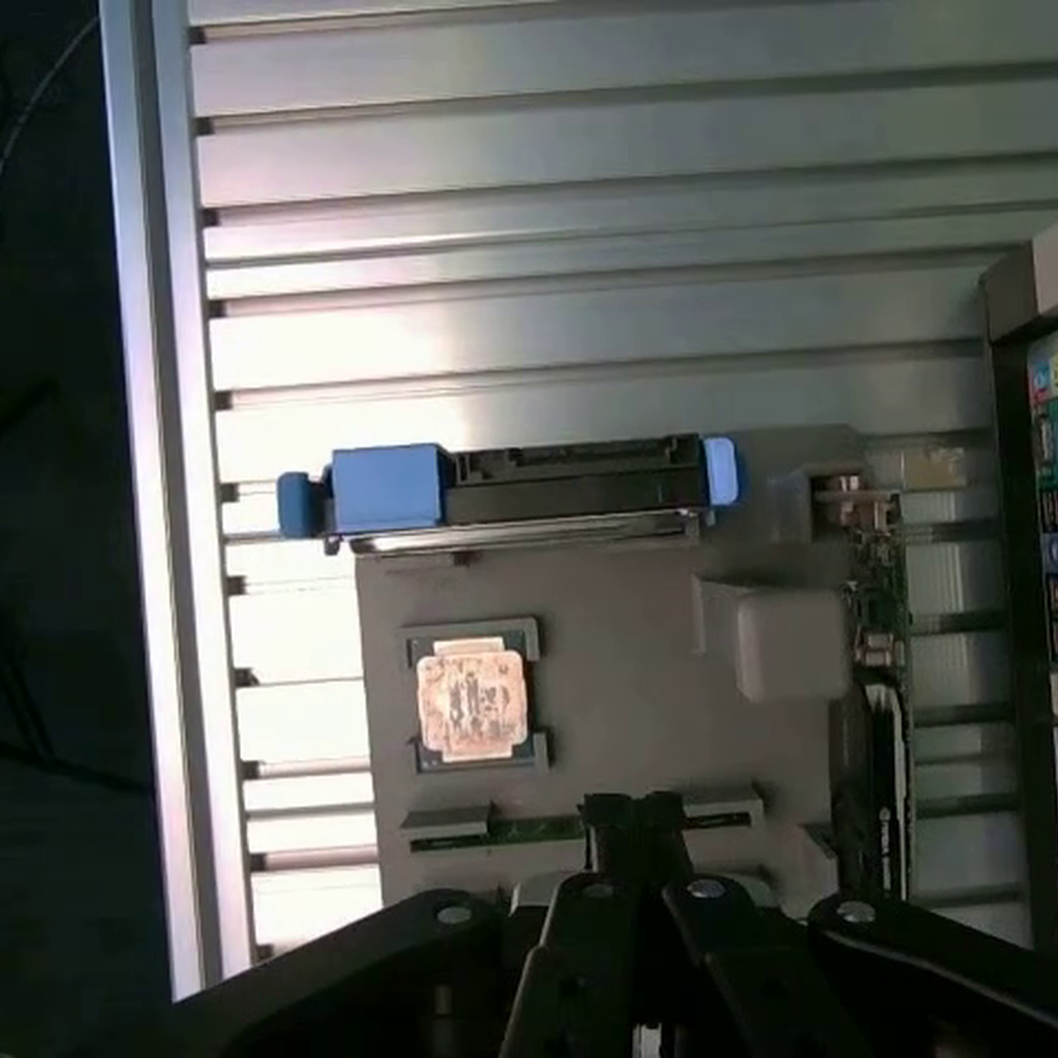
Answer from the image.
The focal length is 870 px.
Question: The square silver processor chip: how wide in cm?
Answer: 4.4

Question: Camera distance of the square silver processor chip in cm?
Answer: 35.0

